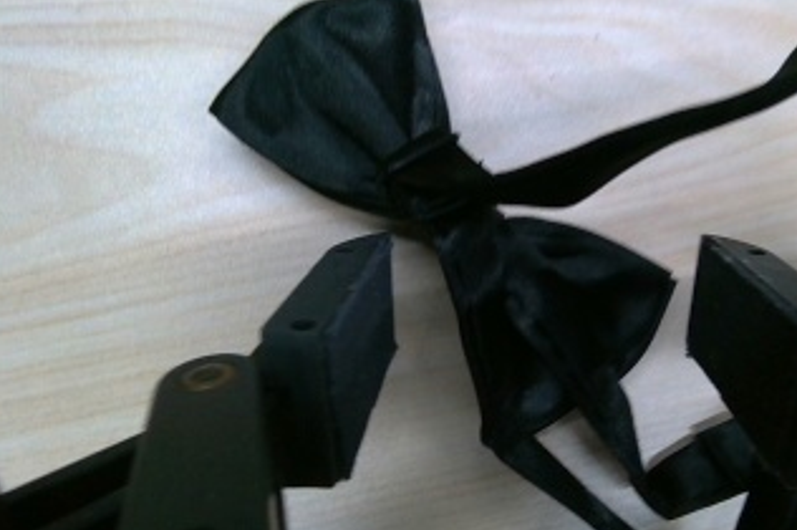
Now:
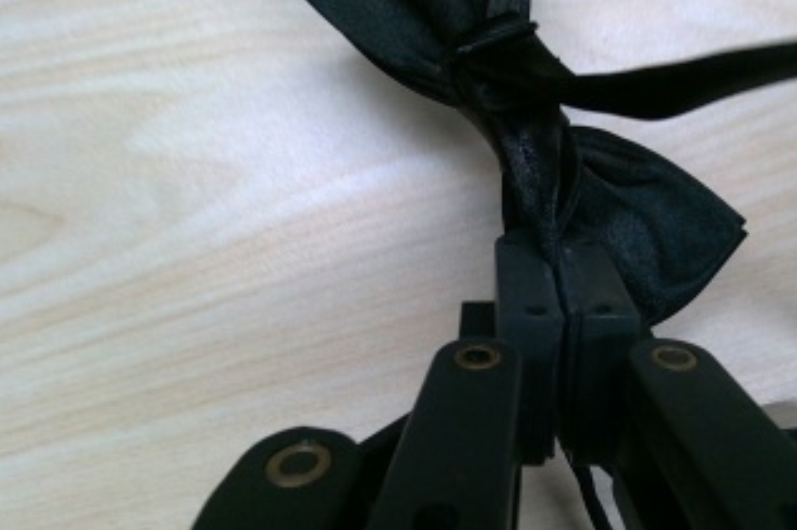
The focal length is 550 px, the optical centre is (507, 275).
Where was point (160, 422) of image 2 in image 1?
[38, 433]
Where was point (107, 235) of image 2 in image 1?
out of view
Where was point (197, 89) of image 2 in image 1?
[119, 75]
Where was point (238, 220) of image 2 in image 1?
[152, 220]
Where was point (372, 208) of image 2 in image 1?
[301, 220]
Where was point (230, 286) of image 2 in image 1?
[137, 289]
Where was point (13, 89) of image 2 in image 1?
out of view
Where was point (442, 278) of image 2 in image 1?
hidden
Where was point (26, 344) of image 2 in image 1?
out of view
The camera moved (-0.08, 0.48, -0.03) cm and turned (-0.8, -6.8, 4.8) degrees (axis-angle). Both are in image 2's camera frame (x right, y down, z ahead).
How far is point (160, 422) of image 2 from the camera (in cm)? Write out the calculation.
In image 1: (38, 433)
Lens distortion: small
With the camera's turn undone = (38, 433) rotated by (0.8, 6.8, -4.8) degrees = (155, 444)
Disparity in y = 444 - 422 = 22 px
Pixels from centre = 444 - 275 = 169 px
Depth = (focal length * move down - pixels from centre * move ahead) / disparity = (550 * 0.48 - 169 * (-0.03)) / 22 = (264 - (-5.07)) / 22 = 269.07 / 22 = 12.2 cm
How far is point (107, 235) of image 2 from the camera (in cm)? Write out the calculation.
In image 1: out of view, so can't triangulate
Estimated depth ~ 12.5 cm
